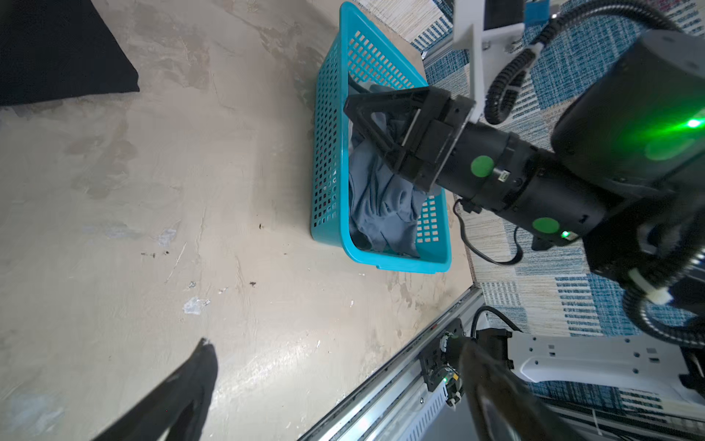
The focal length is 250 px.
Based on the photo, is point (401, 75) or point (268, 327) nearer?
point (268, 327)

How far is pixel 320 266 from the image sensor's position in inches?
14.26

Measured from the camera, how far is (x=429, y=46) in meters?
0.801

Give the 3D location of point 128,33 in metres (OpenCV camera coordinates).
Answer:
(-0.218, -0.175, 0.255)

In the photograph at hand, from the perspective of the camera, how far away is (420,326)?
1.657 feet

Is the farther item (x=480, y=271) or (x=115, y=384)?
(x=480, y=271)

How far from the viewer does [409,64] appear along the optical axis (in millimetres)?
455

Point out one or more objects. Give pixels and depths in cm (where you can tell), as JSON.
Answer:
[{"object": "crumpled blue-grey t-shirt", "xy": [381, 191], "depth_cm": 32.8}, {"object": "turquoise basket", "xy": [331, 153]}]

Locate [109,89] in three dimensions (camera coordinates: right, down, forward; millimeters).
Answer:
(-210, -106, 226)

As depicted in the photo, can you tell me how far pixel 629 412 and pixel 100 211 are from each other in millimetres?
1012

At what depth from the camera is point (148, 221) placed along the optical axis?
9.29 inches

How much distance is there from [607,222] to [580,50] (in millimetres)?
665

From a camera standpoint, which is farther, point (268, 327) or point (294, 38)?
point (294, 38)

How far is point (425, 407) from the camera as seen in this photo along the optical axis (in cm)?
45.9

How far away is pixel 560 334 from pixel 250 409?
2.531 feet

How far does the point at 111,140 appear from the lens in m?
0.229

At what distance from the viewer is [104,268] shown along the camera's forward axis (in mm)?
209

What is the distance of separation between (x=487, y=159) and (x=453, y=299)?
53.0 centimetres
